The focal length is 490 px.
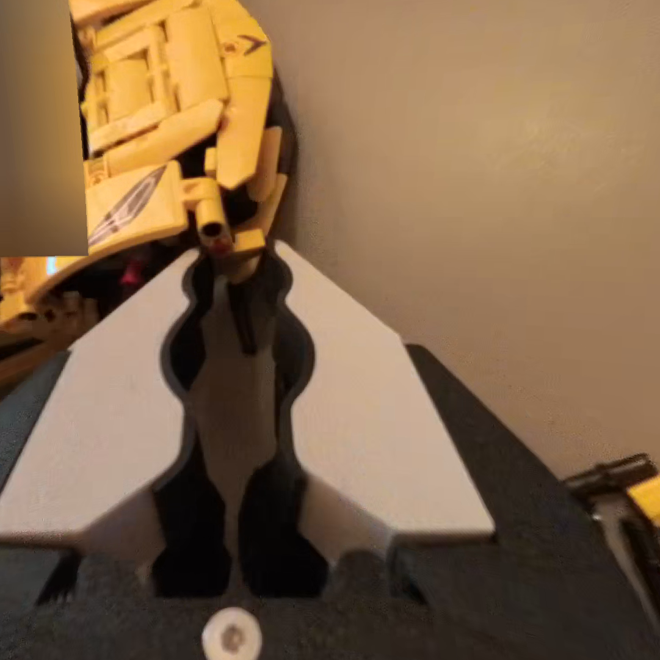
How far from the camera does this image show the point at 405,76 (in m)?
0.154

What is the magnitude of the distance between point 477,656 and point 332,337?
56 millimetres

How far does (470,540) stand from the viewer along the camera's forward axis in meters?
0.069

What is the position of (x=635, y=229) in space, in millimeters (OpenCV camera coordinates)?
(67, -24, 125)

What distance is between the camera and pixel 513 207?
0.135 meters

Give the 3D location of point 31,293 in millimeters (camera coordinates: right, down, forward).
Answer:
(-88, -11, 130)

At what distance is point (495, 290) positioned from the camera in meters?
0.132

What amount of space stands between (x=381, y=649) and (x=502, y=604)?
0.69 inches

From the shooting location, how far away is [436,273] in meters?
0.138

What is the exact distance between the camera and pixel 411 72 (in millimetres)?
153

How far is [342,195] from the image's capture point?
153 mm

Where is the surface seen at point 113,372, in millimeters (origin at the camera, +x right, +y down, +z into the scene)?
(-40, 7, 84)

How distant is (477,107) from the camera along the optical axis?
14.4cm

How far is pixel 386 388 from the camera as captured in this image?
0.293 feet
